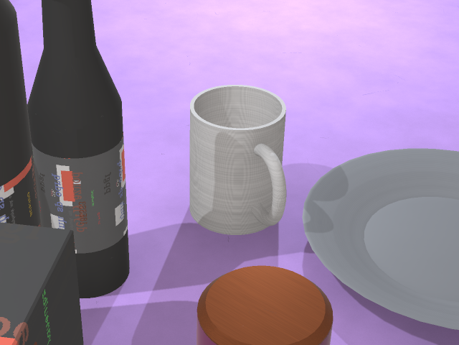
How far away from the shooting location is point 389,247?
2.082 ft

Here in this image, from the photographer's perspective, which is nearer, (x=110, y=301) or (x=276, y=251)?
(x=110, y=301)

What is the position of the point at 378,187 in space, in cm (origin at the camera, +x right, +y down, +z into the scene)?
(12.4, 1.2, 69.4)

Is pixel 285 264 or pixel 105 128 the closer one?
pixel 105 128

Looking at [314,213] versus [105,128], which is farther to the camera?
[314,213]

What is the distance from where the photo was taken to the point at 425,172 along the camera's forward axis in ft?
2.33

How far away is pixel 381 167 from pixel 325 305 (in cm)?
32.5

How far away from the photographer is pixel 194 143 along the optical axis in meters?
0.63

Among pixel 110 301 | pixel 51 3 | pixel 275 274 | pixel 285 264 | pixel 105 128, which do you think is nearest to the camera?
pixel 275 274

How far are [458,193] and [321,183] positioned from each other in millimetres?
119

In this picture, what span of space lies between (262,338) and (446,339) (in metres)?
0.22

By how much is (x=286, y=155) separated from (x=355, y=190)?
91mm

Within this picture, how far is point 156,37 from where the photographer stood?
96.6cm

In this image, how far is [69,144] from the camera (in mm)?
515

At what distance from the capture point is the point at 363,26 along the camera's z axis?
101.1 cm

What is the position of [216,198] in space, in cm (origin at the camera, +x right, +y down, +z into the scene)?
(-1.0, 2.0, 63.4)

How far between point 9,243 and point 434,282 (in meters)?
0.39

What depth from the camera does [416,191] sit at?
0.70 m

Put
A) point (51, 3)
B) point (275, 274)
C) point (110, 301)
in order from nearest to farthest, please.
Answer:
1. point (275, 274)
2. point (51, 3)
3. point (110, 301)

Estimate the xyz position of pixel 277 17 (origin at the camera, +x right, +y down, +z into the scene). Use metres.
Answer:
(0.059, -0.192, 1.029)

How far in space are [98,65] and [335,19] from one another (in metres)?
0.57

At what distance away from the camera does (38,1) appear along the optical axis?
1053 millimetres

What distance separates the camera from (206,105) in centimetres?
65.5
